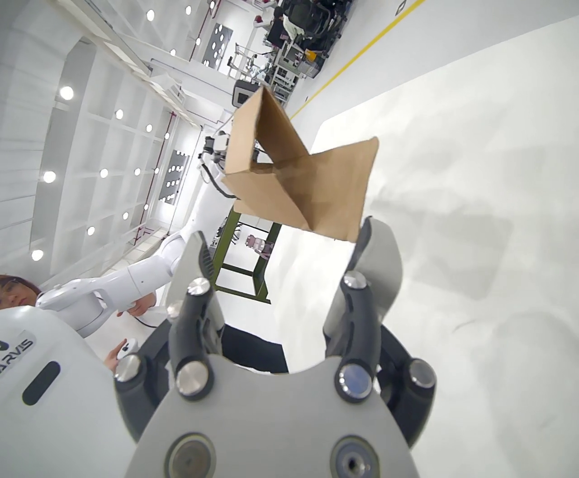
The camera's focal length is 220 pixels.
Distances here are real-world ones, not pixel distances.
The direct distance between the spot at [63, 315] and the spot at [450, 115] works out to 0.783 m.
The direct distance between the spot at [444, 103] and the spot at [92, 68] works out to 5.528 m.
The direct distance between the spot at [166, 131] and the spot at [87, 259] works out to 4.139 m.
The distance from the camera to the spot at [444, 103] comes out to 0.271 m.
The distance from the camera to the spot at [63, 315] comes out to 0.419 m.
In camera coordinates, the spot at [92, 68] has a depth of 3.437 m.
